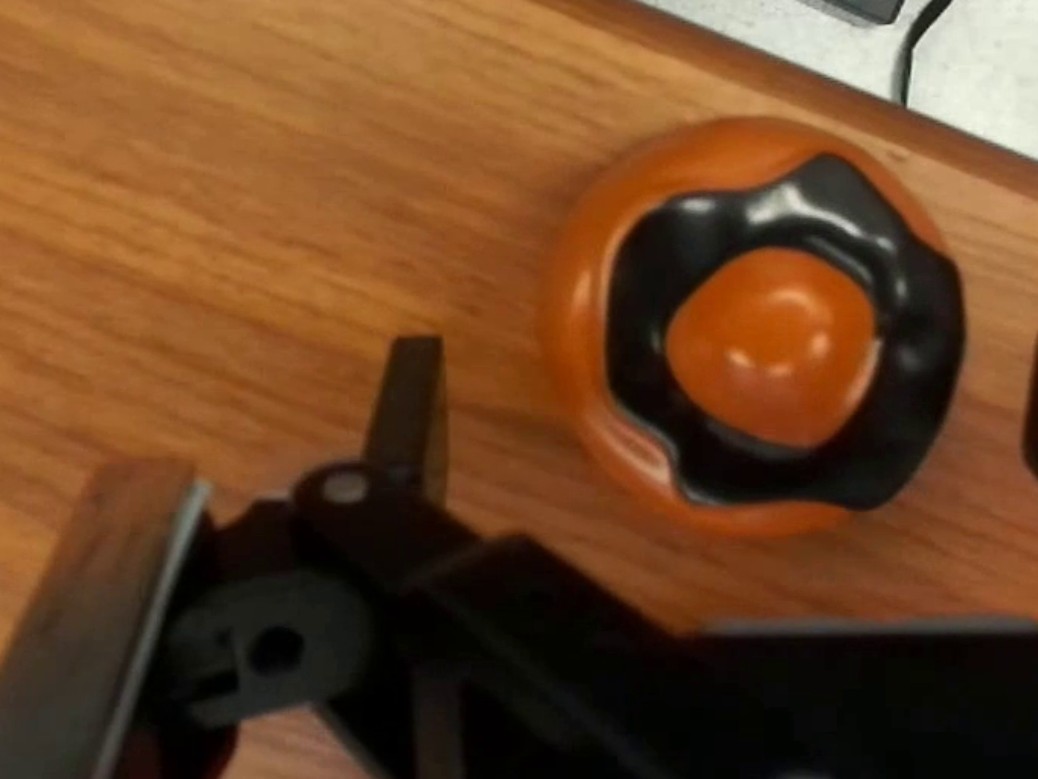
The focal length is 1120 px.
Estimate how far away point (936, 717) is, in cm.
8.6
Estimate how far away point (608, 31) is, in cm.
19.1
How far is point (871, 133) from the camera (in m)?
0.196
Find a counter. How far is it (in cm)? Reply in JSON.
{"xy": [28, 87], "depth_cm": 18.4}
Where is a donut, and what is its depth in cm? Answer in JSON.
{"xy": [756, 330], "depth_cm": 17.0}
